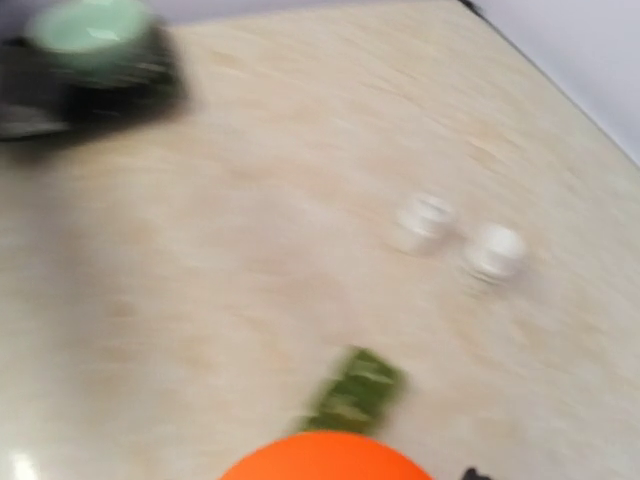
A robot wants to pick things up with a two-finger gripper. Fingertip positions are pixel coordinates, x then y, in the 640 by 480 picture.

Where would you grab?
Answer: [[391, 241], [446, 223]]

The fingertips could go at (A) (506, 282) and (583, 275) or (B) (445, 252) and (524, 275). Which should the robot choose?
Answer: B

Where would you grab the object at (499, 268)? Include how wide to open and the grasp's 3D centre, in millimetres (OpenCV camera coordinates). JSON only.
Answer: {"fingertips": [[457, 246], [515, 282]], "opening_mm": 54, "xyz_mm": [134, 19, 389]}

